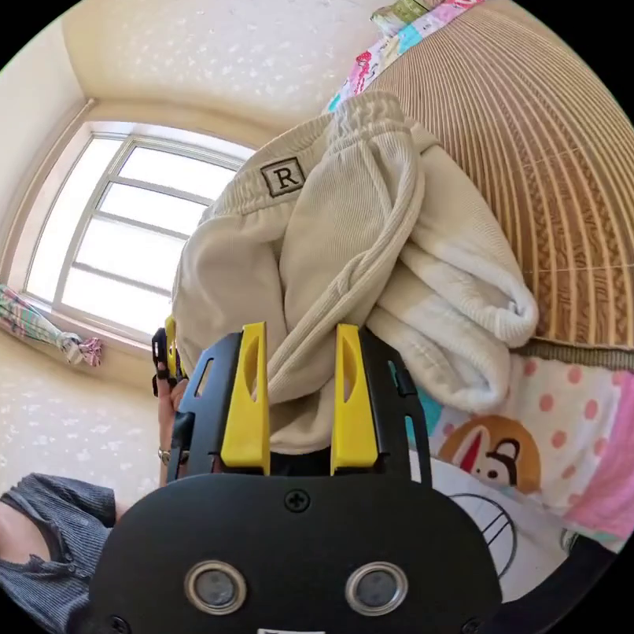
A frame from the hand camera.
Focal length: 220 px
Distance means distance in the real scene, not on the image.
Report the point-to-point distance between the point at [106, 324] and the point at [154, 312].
about 0.42 meters
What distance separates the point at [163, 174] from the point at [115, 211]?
about 0.50 meters
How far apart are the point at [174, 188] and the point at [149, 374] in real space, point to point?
about 1.46 meters
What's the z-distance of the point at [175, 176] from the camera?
about 1.38 meters
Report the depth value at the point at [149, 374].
about 1.21 meters
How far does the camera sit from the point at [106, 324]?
about 1.18 meters
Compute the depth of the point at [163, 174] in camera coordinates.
about 1.33 meters
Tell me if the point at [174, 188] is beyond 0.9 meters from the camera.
yes
